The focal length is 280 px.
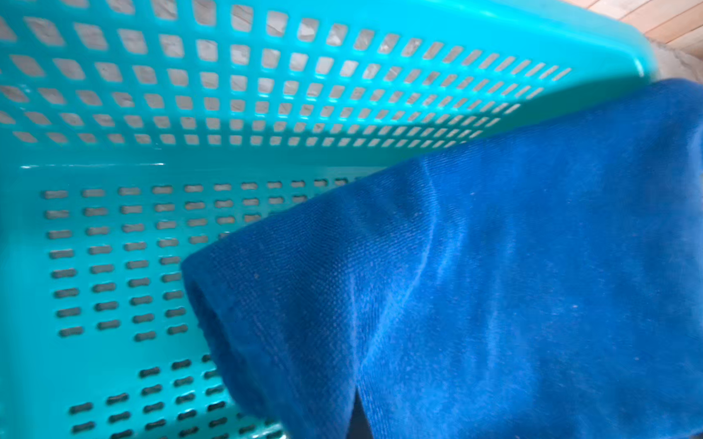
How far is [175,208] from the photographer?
14.7cm

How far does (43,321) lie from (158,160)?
0.294 ft

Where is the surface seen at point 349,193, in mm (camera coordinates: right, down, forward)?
(-1, -9, 113)

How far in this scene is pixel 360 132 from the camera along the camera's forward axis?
164 mm

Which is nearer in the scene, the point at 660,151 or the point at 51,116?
the point at 51,116

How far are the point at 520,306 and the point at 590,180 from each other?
0.071 metres

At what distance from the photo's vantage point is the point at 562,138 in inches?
5.95

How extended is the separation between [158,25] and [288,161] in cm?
9.6

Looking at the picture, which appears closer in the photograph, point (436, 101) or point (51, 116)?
point (51, 116)

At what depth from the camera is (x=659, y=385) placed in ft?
0.465

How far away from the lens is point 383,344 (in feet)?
0.369

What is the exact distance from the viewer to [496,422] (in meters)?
0.137

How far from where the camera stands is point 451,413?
0.128 meters

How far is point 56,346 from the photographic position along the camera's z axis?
0.123m

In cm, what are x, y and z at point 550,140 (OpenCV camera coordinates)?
(10.0, -3.7, 15.0)

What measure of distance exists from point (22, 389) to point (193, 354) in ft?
0.235

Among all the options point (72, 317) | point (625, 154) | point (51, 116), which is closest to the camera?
point (51, 116)

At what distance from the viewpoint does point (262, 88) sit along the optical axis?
0.117 metres

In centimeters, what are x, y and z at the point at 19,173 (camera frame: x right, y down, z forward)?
(-15.0, -1.9, 11.6)

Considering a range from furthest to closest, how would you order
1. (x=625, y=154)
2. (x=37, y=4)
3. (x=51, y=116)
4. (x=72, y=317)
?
(x=625, y=154) → (x=72, y=317) → (x=51, y=116) → (x=37, y=4)

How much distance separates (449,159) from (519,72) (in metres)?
0.051

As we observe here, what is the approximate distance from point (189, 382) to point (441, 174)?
173 mm

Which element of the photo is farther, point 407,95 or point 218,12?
point 407,95
